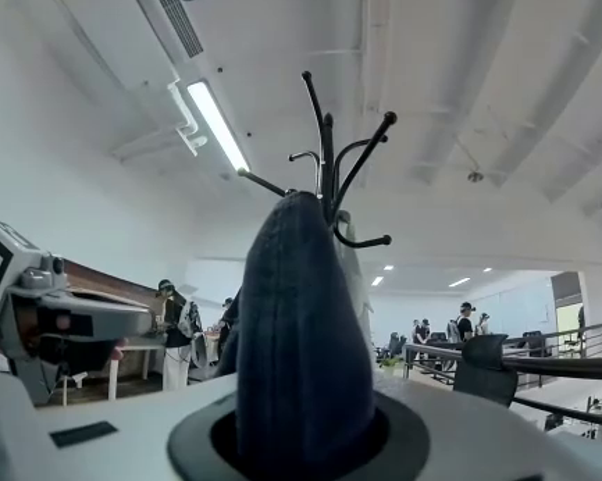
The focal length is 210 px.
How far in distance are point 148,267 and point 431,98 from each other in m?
4.27

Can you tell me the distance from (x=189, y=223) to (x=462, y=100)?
432.9 centimetres

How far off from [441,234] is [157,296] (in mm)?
4623

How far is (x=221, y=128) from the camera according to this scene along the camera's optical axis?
6.195 ft

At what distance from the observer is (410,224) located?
3150 mm

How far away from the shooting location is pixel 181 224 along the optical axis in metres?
3.29

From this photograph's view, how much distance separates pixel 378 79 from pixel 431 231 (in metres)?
2.34

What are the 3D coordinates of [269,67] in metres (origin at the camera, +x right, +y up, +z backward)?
(-0.322, 1.772, -1.817)

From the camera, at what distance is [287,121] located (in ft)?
8.01

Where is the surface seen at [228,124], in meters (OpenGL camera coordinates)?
(-0.708, 1.156, -1.895)

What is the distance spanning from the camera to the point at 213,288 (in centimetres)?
375.6

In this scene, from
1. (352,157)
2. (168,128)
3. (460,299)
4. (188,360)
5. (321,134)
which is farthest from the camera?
(460,299)

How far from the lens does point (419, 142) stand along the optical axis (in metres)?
2.50

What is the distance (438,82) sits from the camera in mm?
1730

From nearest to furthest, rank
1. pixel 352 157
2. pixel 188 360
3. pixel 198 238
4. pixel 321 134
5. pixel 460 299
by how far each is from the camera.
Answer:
pixel 321 134
pixel 188 360
pixel 352 157
pixel 198 238
pixel 460 299

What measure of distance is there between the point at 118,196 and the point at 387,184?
3.97m

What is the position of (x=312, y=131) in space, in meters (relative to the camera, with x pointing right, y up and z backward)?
(0.141, 1.403, -2.549)

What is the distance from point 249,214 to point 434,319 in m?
5.29

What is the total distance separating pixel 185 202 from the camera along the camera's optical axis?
3368 mm

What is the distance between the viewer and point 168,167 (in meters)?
2.78

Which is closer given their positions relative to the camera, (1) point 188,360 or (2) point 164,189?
(1) point 188,360

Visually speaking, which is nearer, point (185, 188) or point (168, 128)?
point (168, 128)

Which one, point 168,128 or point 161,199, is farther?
point 161,199
